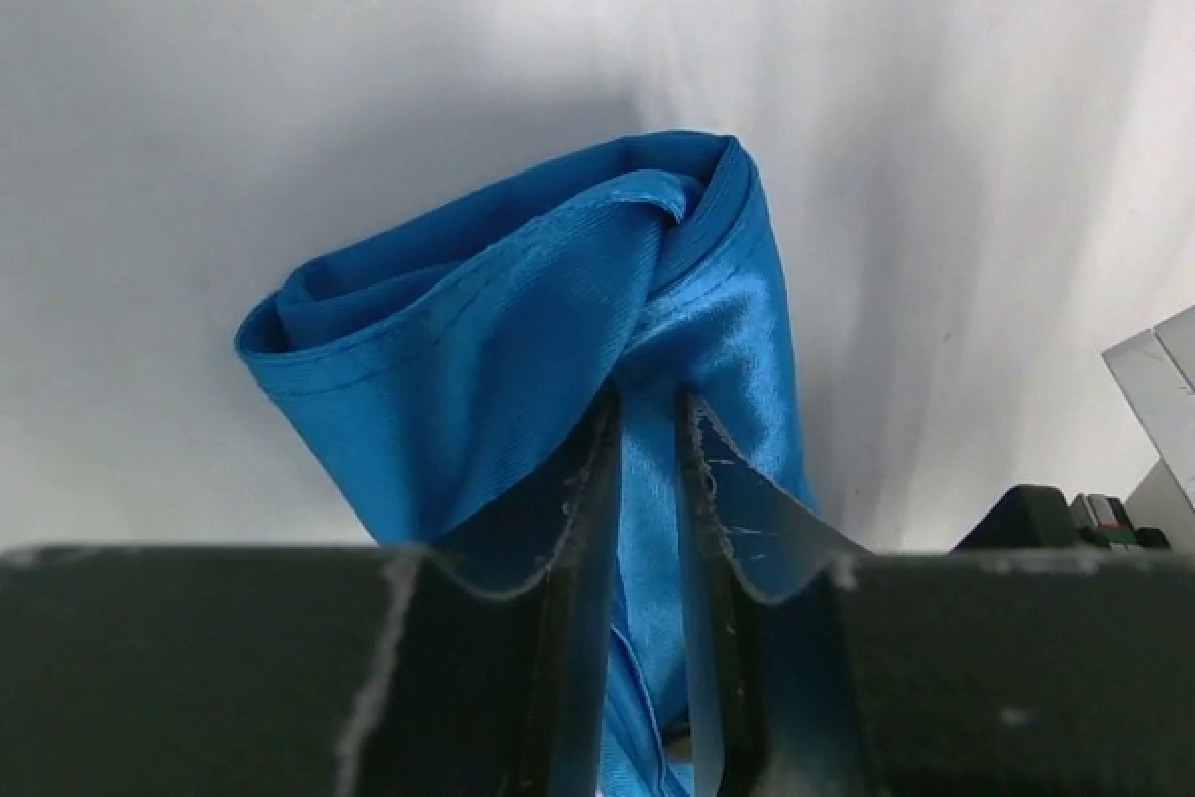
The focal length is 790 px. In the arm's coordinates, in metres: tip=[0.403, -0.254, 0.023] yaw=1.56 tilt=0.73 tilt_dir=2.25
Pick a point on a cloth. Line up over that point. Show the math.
Cloth: at (432, 354)
Spot straight below the gripper: (643, 412)
Error right in the picture ≈ -0.041 m
Error up in the picture ≈ 0.031 m
Picture right, in the arm's axes = (cos(yaw), sin(yaw)) = (cos(1.56), sin(1.56)) = (0.011, 1.000)
Picture up, in the arm's axes = (-sin(yaw), cos(yaw)) = (-1.000, 0.011)
Move = error right · picture right + error up · picture up = -0.041 · (0.011, 1.000) + 0.031 · (-1.000, 0.011) = (-0.031, -0.041) m
New position = tip + move = (0.403, -0.254) + (-0.031, -0.041) = (0.372, -0.295) m
Distance to move = √((-0.031)² + (-0.041)²) = 0.051 m
Lined up before moving (within 0.02 m)? 0.051 ≥ 0.02, so no
